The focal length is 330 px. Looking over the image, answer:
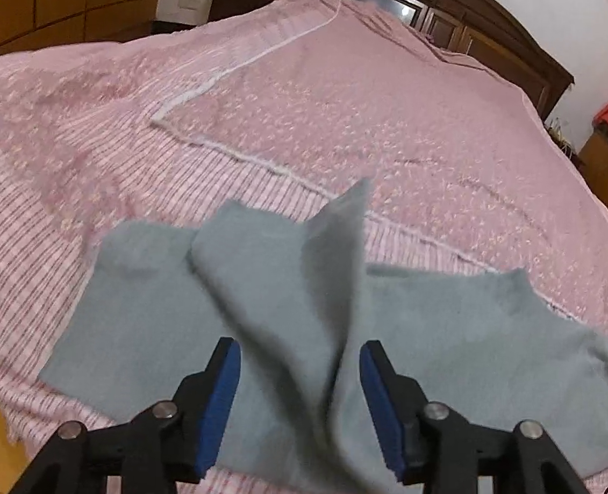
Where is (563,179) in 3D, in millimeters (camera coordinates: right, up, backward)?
(814, 220, -783)

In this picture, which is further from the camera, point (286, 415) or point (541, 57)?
point (541, 57)

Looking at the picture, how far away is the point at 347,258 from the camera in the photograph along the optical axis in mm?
216

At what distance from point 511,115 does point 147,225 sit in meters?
1.482

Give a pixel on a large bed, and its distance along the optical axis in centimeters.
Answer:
[258, 121], 35.3 centimeters

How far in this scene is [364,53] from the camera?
0.848 metres

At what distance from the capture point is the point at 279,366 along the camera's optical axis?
7.11 inches

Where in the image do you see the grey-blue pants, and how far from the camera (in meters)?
[473, 342], 0.237 meters

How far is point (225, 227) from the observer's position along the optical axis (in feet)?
0.776

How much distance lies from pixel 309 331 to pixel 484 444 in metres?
0.137

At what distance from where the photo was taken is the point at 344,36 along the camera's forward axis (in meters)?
0.991

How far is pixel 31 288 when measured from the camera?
0.162 meters

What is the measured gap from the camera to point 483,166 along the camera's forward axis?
503mm

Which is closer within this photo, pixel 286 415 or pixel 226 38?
pixel 286 415

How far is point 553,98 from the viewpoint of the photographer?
1.655 meters

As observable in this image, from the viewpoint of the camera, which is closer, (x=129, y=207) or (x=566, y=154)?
(x=129, y=207)

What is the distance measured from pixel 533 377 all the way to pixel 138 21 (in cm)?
262.4

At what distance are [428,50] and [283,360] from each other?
68.66 inches

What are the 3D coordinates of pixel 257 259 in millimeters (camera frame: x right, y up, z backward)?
(-32, -8, -223)
